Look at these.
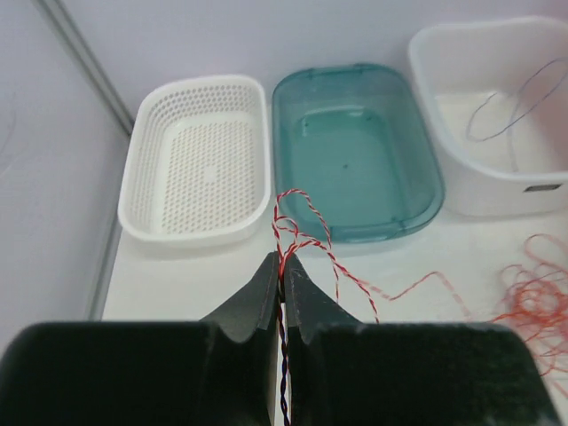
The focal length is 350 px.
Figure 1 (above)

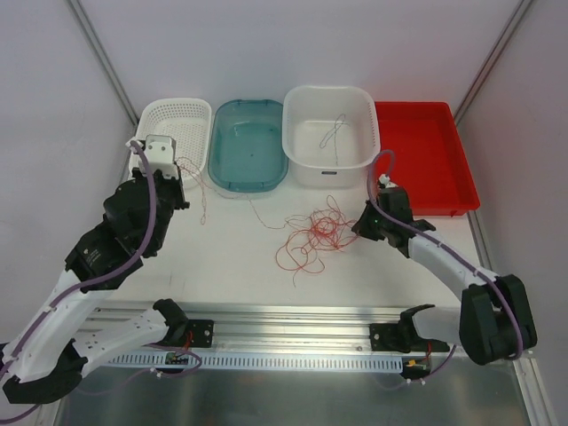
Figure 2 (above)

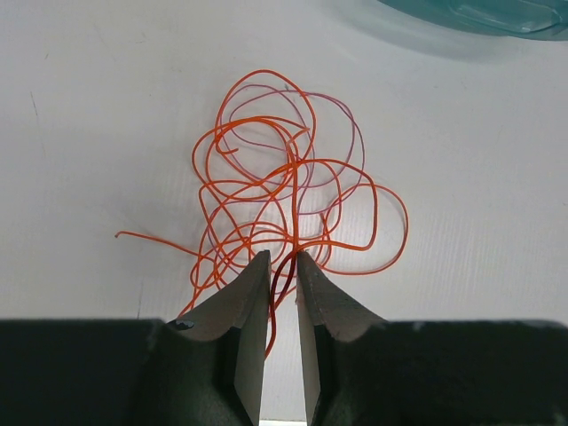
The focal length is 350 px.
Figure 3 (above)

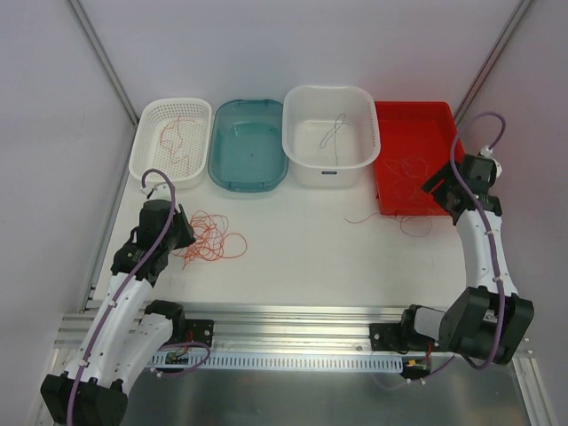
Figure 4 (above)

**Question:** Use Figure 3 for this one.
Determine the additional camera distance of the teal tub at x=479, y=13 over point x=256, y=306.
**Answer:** 13.7 centimetres

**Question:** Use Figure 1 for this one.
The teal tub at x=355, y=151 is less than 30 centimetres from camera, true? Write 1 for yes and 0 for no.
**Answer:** 0

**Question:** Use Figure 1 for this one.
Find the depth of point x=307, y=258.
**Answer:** 56.0 centimetres

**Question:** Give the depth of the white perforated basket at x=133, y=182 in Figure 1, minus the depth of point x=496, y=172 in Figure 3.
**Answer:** 26.1 centimetres

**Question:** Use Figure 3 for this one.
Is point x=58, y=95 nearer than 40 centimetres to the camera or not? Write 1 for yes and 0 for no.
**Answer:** 1

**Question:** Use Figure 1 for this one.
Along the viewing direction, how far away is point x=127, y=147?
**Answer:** 77.7 centimetres

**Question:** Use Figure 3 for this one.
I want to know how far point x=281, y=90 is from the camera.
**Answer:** 27.8 centimetres

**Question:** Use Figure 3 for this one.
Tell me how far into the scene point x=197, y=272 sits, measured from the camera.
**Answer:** 27.0 centimetres

